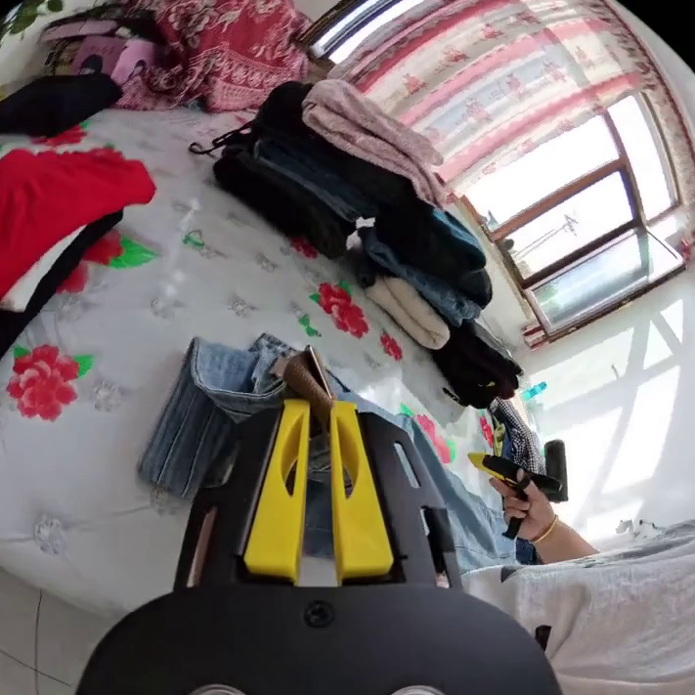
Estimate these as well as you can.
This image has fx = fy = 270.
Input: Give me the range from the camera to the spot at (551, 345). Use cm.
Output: 205.1 cm
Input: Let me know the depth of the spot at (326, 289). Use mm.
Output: 576 mm
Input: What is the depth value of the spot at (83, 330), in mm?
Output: 202 mm
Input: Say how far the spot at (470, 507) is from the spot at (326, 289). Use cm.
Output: 57.5 cm
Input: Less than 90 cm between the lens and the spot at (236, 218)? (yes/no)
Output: Yes
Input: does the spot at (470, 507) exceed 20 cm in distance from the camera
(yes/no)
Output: Yes
